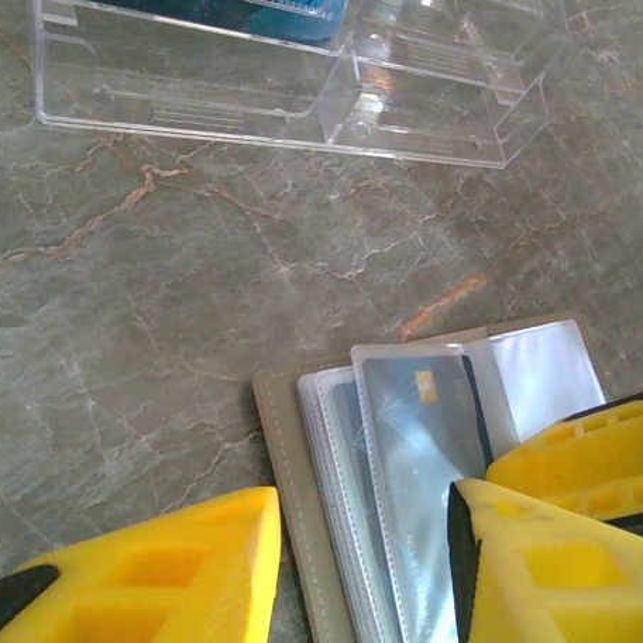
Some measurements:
The remaining forward travel before the fingers are even with the sleeves at (x=363, y=574) is 4 centimeters.
On the wrist cam picture, the sleeves at (x=363, y=574) is away from where the fingers aim, vertically, by 7 centimeters down.
